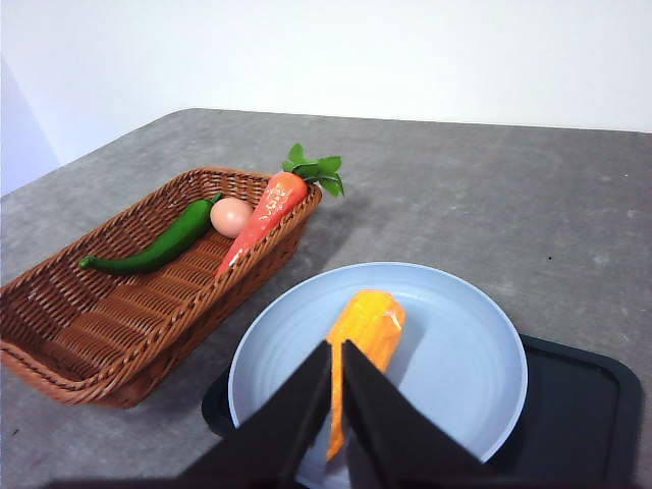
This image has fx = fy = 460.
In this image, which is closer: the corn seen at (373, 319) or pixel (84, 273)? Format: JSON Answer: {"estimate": "corn seen at (373, 319)"}
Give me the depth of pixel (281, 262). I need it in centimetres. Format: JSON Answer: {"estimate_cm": 46.1}
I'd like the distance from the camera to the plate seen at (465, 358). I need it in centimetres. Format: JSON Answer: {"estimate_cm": 32.9}
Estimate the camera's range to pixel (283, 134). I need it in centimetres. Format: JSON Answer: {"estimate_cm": 79.3}
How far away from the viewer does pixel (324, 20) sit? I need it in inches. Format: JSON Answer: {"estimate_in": 28.8}
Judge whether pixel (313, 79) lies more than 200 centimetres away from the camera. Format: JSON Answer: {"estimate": false}
